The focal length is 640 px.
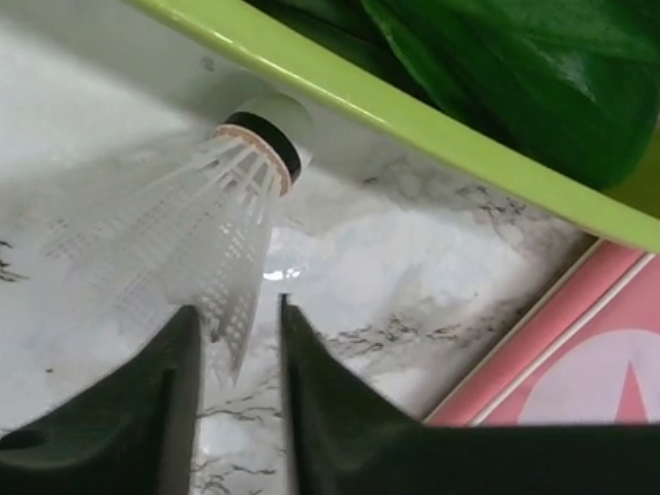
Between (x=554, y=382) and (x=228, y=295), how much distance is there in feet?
0.446

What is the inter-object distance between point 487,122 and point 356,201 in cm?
5.4

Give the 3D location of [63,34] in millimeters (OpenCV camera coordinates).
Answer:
(-71, -57, 162)

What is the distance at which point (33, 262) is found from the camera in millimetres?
166

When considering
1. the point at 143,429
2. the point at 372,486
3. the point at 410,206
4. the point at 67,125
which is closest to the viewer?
the point at 372,486

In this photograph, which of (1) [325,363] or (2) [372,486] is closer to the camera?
(2) [372,486]

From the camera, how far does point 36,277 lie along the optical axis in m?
0.167

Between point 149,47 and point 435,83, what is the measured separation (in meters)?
0.080

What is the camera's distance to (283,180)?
169 millimetres

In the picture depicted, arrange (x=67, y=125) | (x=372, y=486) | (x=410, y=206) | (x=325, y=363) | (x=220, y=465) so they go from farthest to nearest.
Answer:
(x=410, y=206)
(x=220, y=465)
(x=67, y=125)
(x=325, y=363)
(x=372, y=486)

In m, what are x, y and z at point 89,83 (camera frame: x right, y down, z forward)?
(-0.066, -0.045, 0.167)

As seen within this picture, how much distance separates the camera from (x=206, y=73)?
7.25 inches

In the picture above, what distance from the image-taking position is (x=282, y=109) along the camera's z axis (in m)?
0.179

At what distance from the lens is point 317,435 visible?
7.7 cm

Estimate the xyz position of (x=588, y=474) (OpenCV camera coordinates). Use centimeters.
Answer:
(1.3, 1.2, 3.4)

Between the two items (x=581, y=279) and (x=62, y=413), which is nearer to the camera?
(x=62, y=413)

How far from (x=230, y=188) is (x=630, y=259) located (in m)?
0.164

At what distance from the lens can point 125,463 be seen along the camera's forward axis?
0.066 meters

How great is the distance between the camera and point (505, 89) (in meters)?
0.166

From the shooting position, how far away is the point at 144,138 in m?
0.178

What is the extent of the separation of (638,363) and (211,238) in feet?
0.584

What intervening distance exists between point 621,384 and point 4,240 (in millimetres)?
222
